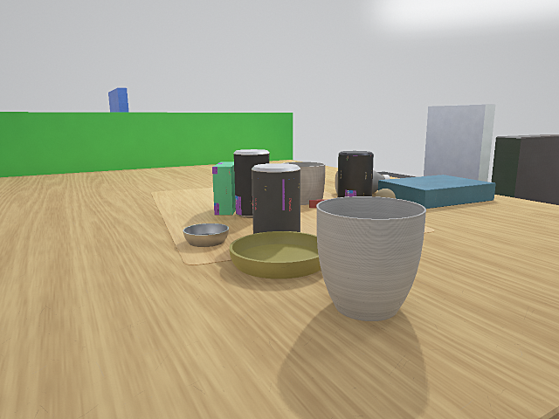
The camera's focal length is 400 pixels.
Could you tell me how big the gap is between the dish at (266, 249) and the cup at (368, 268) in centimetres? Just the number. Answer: 4.6
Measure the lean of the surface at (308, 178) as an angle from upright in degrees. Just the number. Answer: 2
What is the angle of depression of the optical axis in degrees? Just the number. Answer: 13
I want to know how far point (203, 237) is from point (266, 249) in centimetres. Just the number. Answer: 9.2
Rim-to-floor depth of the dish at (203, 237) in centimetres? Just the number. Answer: 1.5
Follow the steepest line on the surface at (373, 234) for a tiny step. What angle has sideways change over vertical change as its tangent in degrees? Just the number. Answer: 1
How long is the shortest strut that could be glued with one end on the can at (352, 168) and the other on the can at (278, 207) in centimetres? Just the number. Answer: 22.3
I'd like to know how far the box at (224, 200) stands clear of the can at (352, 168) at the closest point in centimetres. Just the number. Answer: 21.2
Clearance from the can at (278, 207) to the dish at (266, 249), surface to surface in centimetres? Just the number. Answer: 1.7
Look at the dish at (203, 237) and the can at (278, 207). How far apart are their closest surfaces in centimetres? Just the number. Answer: 3.8
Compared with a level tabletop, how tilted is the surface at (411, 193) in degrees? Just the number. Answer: 90
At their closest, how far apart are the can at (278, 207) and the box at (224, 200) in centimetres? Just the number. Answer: 12.7
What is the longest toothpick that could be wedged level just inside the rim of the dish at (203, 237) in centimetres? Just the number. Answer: 6.3
